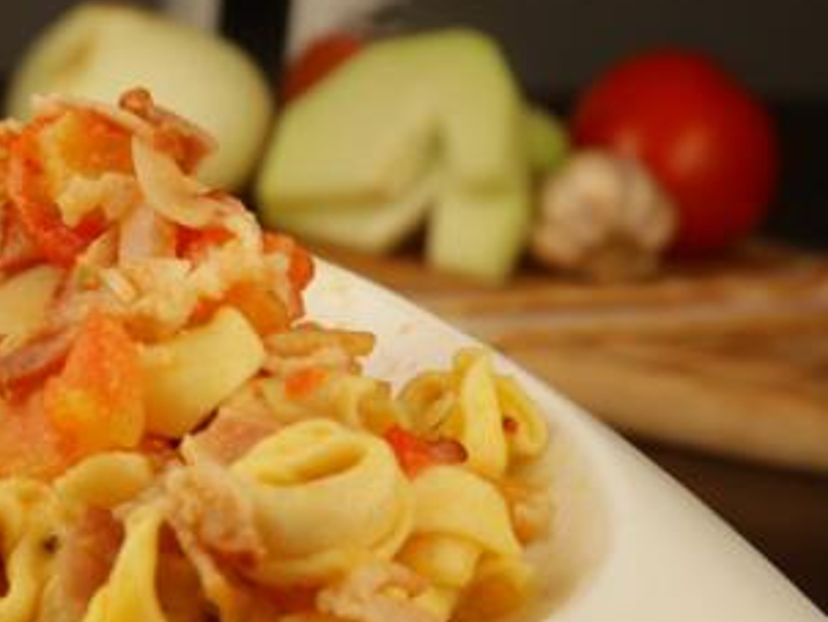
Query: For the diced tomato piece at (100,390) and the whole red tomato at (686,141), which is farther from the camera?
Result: The whole red tomato.
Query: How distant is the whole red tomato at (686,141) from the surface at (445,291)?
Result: Roughly 0.122 meters.
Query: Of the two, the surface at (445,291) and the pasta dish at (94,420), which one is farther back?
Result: The surface at (445,291).
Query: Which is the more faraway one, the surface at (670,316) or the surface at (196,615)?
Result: The surface at (670,316).
